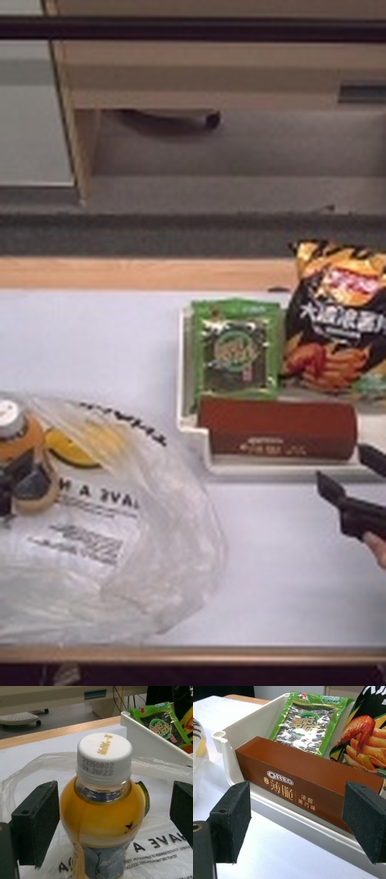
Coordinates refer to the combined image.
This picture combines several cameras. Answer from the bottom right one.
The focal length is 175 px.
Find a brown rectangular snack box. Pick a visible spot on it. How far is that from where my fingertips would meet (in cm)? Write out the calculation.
Where the fingertips would meet: at (296, 792), depth ≈ 11.2 cm
Brown rectangular snack box: at (305, 786), depth ≈ 19.3 cm
Forward = object depth - fingertip depth = 19.3 - 11.2 = 8.1 cm
Right of the fingertips ≈ 1.7 cm
Down from the fingertips ≈ -0.2 cm
Total distance = √(forward² + right² + down²) = √(8.1² + 1.7² + (-0.2)²) = 8.3 cm
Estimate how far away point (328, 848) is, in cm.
18.5
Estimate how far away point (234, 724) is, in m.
0.250
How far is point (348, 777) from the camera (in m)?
0.188
